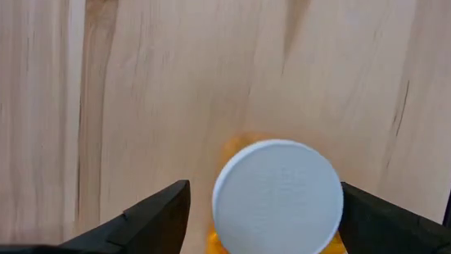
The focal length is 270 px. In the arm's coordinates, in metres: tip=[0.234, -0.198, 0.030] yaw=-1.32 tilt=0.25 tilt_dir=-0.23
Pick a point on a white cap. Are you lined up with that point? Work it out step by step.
White cap: at (277, 202)
Going straight down, the gripper lands at: (266, 194)
Offset right in the picture ≈ 0.000 m
Offset up in the picture ≈ 0.002 m
Picture right, in the arm's axes = (cos(yaw), sin(yaw)) = (cos(-1.32), sin(-1.32)) = (0.248, -0.969)
Picture up, in the arm's axes = (-sin(yaw), cos(yaw)) = (0.969, 0.248)
Move = offset right × picture right + offset up × picture up = 0.000 × (0.248, -0.969) + 0.002 × (0.969, 0.248) = (0.002, 0.000) m
New position = tip + move = (0.234, -0.198) + (0.002, 0.000) = (0.236, -0.198) m
Distance to move = √(0.002² + 0.000²) = 0.002 m
Lined up (within 0.02 m)? 0.002 < 0.02, so yes
